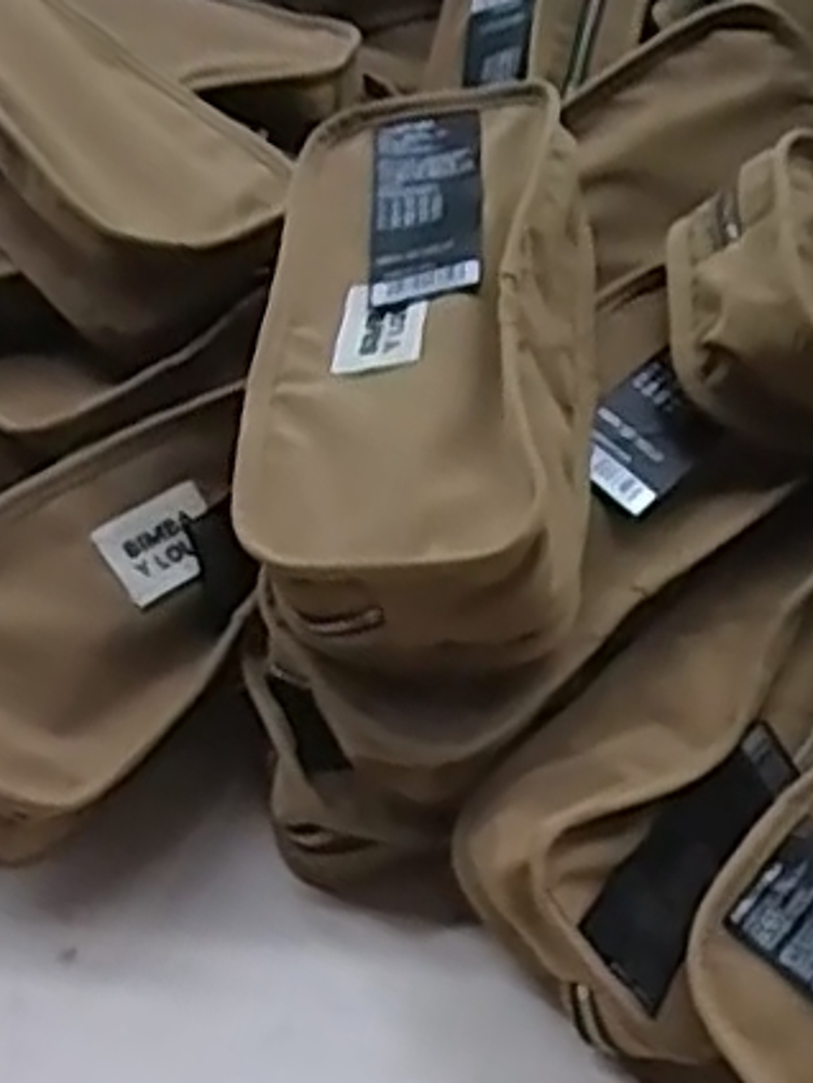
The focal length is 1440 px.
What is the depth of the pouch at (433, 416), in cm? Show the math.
Edge pixels: (433, 92), (413, 679)
Physical span ~ 17.5 cm
Apparent span = sqrt((433 - 413)**2 + (679 - 92)**2) = 587 px
Distance from the camera = focal length * physical span / apparent span = 1440 * 17.5 / 587 = 42.9 cm
